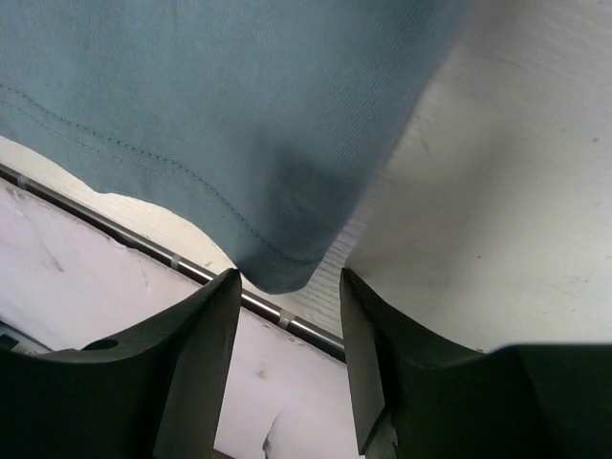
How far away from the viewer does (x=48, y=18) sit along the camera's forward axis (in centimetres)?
11.1

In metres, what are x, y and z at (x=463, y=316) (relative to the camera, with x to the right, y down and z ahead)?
(0.057, 0.029, 0.135)

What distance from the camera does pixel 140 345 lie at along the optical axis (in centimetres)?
7.3

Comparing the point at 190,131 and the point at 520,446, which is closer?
the point at 520,446

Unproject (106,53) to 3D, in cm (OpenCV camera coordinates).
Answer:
(-6.0, -5.4, 11.1)

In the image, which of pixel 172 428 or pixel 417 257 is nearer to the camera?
pixel 172 428

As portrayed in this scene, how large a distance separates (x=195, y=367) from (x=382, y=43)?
0.277 ft

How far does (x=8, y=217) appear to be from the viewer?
0.234 m

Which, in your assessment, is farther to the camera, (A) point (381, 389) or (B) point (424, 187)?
(B) point (424, 187)

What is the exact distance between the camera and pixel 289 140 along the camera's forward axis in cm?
10.3

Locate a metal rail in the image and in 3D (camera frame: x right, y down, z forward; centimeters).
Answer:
(172, 260), at (-6.9, 1.3, 19.2)

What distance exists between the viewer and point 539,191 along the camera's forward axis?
0.091 metres

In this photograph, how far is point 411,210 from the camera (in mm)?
111

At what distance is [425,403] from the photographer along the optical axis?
0.052 metres

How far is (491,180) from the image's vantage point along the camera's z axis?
0.309 ft

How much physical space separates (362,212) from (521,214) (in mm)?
44

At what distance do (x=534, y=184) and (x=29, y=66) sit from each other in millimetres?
158

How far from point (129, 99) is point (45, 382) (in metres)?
0.100
